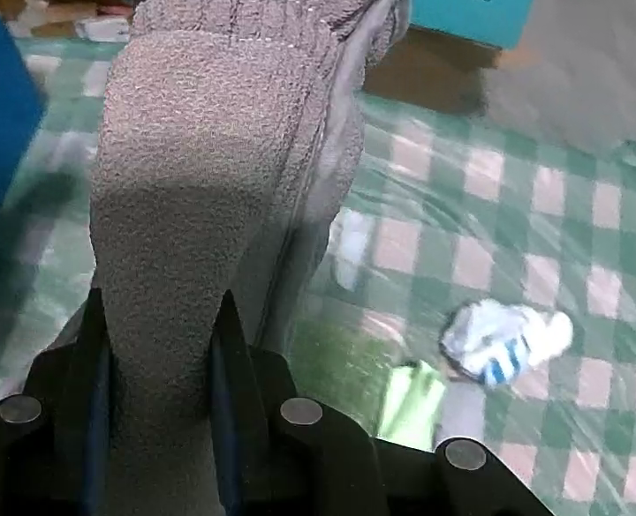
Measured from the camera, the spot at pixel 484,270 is 39.5cm away.
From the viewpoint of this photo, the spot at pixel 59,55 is 38.1cm away.
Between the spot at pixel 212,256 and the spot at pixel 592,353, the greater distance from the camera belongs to the spot at pixel 592,353.
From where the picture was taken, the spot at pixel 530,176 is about 41.1cm away.
